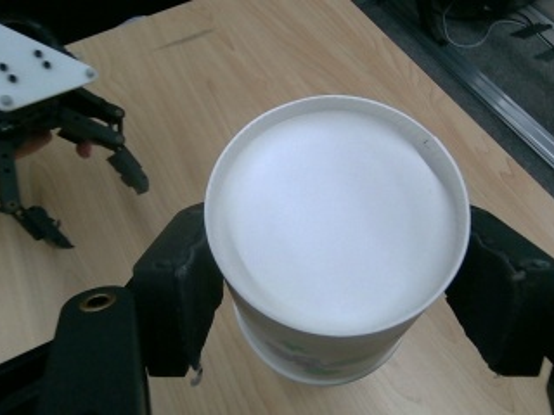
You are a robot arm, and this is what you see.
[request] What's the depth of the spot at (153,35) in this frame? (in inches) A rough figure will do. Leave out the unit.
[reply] 21
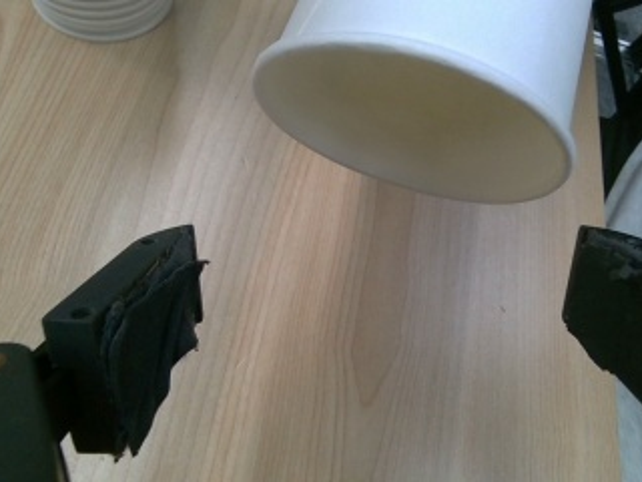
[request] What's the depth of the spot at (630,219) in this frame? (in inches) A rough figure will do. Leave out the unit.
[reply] 11
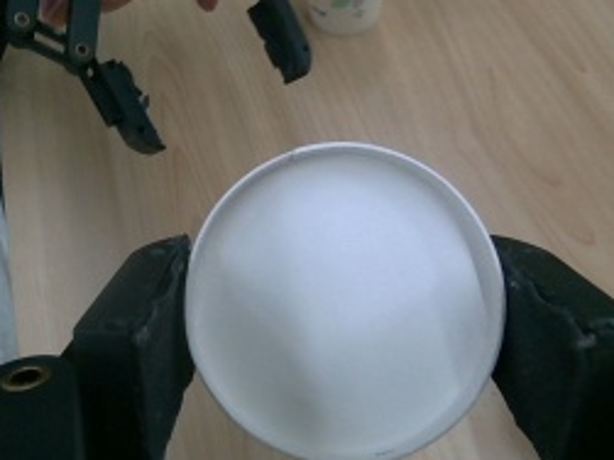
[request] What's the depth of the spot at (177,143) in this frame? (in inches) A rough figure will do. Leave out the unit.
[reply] 15
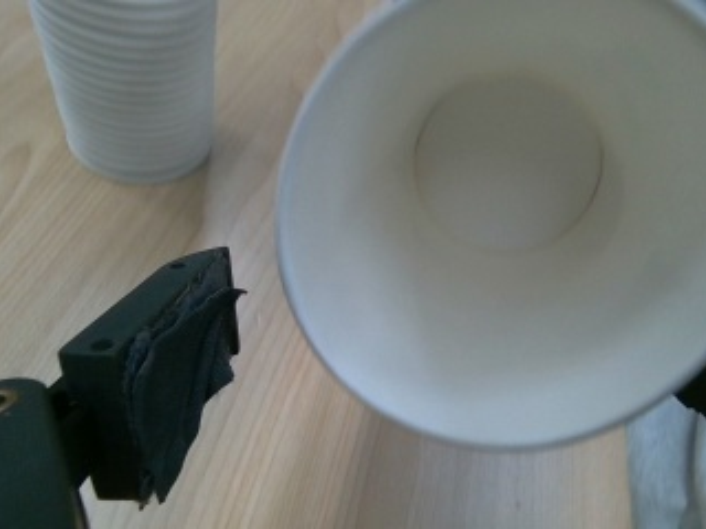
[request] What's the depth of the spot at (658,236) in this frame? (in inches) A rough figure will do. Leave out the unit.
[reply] 3
